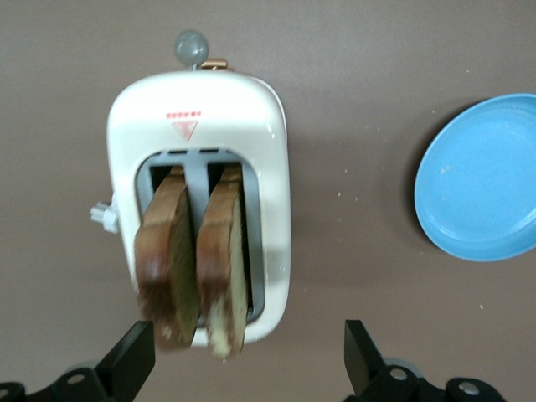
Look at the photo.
| closest to claw, the blue plate seen at (481, 180) or the white toaster seen at (202, 101) | the white toaster |
